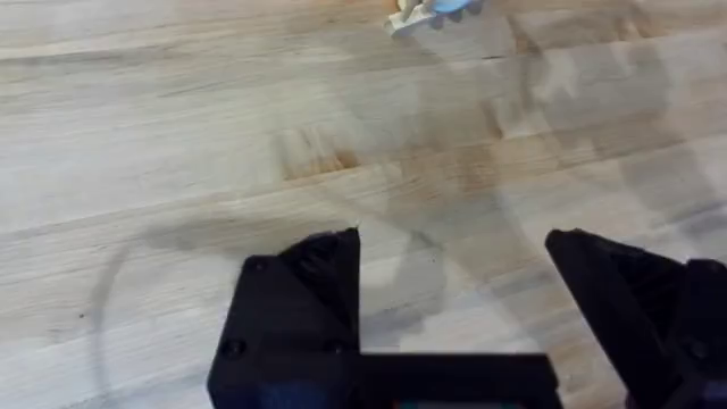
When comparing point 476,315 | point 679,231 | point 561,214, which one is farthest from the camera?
point 679,231

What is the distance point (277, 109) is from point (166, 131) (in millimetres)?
98

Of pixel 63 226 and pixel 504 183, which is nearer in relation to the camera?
pixel 63 226

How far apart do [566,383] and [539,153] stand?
0.24 meters

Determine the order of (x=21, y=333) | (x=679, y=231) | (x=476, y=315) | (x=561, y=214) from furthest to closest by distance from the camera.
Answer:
(x=679, y=231), (x=561, y=214), (x=476, y=315), (x=21, y=333)

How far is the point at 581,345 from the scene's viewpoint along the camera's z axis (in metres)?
0.44

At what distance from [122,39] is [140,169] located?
115 millimetres

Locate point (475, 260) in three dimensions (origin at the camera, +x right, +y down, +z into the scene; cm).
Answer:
(11.7, 5.3, 41.9)

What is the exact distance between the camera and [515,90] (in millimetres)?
453

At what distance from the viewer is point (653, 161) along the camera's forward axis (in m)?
0.49

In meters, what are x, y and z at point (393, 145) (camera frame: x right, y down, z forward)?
(0.033, -0.062, 0.409)

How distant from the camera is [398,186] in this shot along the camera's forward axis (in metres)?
0.41

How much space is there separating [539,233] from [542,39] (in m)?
0.22

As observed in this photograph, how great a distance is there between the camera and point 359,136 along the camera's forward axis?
0.40m

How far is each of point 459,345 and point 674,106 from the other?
0.41 meters

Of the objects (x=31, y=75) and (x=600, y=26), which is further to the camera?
(x=600, y=26)

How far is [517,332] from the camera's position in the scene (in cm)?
42.3

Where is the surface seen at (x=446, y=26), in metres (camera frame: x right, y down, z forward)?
(0.092, -0.193, 0.439)

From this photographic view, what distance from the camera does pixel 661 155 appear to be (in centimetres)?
49.8

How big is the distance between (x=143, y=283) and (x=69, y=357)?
0.243ft

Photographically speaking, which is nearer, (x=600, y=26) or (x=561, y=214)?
(x=561, y=214)

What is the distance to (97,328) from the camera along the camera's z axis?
327 mm

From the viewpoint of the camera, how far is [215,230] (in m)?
0.36
